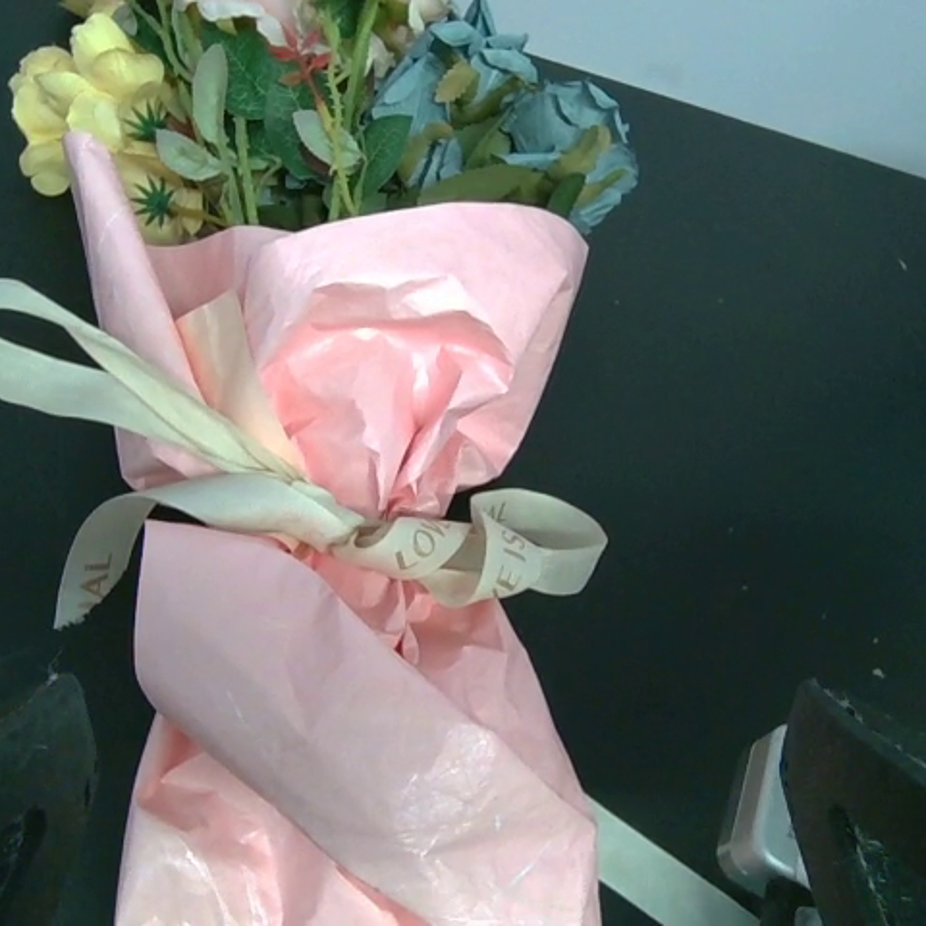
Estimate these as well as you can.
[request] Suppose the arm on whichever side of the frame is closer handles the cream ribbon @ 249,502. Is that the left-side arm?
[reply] yes
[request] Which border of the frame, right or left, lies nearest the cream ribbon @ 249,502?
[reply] left
